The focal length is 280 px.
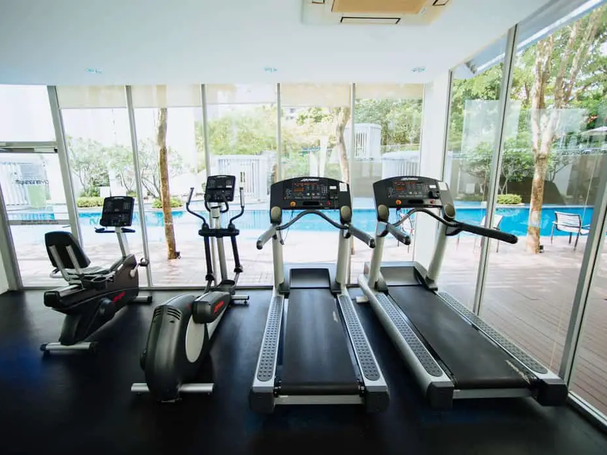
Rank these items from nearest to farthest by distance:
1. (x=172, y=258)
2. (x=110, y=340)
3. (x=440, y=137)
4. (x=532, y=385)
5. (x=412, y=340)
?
(x=532, y=385) < (x=412, y=340) < (x=110, y=340) < (x=440, y=137) < (x=172, y=258)

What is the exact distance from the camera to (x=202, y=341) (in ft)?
8.03

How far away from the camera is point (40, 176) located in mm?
4229

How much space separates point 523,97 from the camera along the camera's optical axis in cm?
269

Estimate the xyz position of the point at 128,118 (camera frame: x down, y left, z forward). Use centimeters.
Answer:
(-156, 250, 391)

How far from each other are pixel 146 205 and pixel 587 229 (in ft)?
16.5

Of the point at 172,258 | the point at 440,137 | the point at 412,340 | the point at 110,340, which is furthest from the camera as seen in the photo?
the point at 172,258

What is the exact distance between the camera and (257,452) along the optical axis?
5.79 ft

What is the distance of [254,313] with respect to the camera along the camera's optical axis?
142 inches

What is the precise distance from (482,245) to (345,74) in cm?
260

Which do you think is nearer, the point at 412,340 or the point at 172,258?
the point at 412,340

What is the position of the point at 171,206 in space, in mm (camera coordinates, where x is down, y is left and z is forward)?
(-341, 2180, 4502)

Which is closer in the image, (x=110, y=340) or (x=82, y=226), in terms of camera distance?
(x=110, y=340)

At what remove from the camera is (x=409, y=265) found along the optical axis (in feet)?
12.5

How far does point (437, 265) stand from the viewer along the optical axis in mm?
3363

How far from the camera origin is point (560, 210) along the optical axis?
2676 mm

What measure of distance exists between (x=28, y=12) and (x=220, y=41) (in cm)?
141

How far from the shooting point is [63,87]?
392cm

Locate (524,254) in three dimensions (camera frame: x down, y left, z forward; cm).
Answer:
(32, -265, 334)

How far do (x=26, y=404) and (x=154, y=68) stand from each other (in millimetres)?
3433

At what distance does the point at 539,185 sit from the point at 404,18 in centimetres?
209

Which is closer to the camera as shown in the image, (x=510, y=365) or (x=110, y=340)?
(x=510, y=365)

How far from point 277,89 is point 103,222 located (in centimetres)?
291
